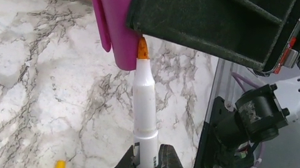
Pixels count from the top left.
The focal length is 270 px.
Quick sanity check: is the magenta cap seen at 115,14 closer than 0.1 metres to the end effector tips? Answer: Yes.
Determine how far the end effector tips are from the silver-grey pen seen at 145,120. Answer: About 52 millimetres from the silver-grey pen seen at 145,120.
